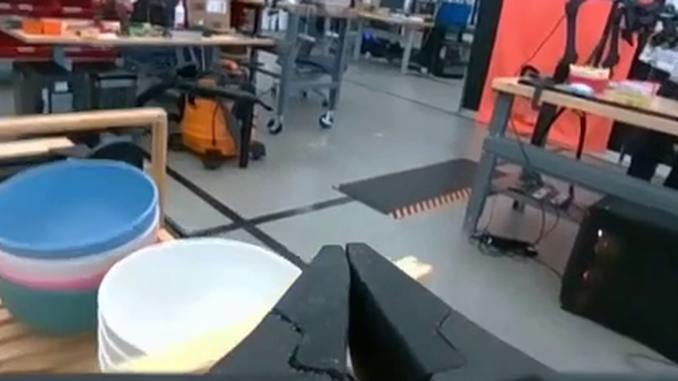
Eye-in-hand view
- Can you tell me whether pixel 128,98 or pixel 427,146 is closer to the camera?
- pixel 128,98
- Pixel 242,107 vs pixel 83,357: is the first one nearer the camera?
- no
- Which of pixel 153,313 and pixel 102,78 is the camera farther from?
- pixel 102,78
- Any idea how far pixel 128,98 is from pixel 153,313?
- around 9.6ft
- Give me the direct distance from pixel 412,312 to pixel 102,78.
- around 10.3ft
